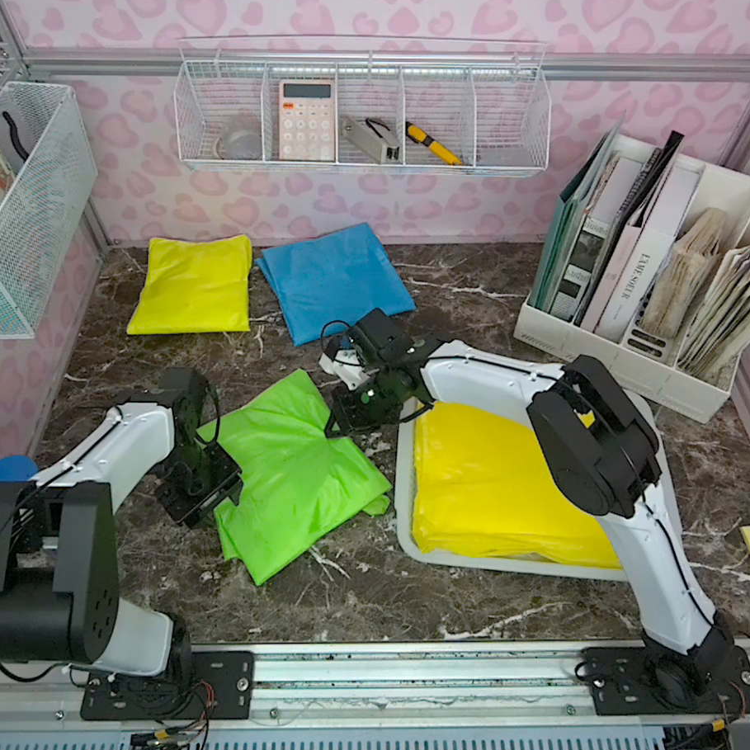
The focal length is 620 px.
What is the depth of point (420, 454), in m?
0.858
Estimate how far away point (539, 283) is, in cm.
97.2
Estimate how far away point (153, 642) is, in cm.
62.2
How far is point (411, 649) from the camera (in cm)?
78.1
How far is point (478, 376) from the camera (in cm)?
67.3
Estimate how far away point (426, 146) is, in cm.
99.9
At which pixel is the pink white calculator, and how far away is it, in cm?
(306, 104), 96.6 cm
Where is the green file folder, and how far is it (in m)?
(571, 207), 0.858 m
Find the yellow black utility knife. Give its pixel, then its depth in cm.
(416, 132), 101.4 cm
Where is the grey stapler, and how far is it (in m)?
(380, 143), 0.908 m
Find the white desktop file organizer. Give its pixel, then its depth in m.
(657, 265), 0.907 m
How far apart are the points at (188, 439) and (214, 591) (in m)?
0.262
